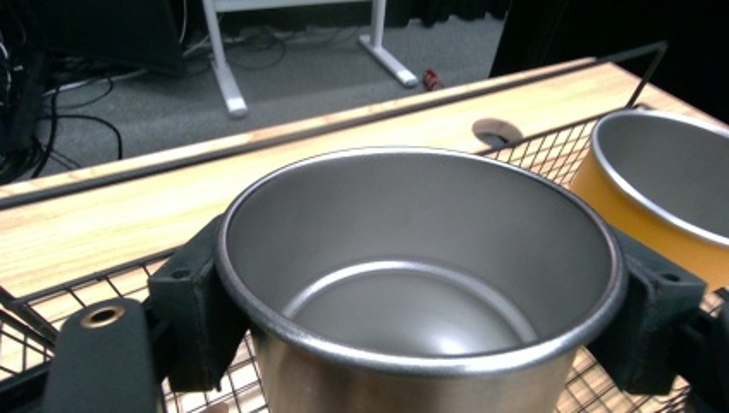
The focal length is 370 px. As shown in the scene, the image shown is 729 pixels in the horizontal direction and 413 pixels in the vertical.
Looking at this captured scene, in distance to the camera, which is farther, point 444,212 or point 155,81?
point 155,81

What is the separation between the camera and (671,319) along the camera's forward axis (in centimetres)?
6.5

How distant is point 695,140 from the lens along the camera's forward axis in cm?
18.1

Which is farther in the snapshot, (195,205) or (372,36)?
(372,36)

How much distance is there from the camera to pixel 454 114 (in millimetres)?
375

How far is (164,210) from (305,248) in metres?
0.202

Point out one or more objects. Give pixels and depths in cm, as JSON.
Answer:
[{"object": "steel cup", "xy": [416, 284], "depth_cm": 12.1}]

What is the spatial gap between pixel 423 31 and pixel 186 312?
2255 millimetres

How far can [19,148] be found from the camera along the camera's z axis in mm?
1078

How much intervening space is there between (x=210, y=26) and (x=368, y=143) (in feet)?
4.600

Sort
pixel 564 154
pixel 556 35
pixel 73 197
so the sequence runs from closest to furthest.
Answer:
1. pixel 73 197
2. pixel 564 154
3. pixel 556 35

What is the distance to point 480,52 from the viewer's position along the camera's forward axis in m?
1.941

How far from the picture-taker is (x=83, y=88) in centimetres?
145.2

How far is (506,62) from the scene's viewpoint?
4.364ft

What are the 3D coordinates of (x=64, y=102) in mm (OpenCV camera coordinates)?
(-1123, -391, 1384)

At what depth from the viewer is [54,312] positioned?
0.685ft

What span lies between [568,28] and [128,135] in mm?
1504

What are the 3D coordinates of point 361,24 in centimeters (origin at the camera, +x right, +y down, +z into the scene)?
(-1.5, -99.3, 203.1)
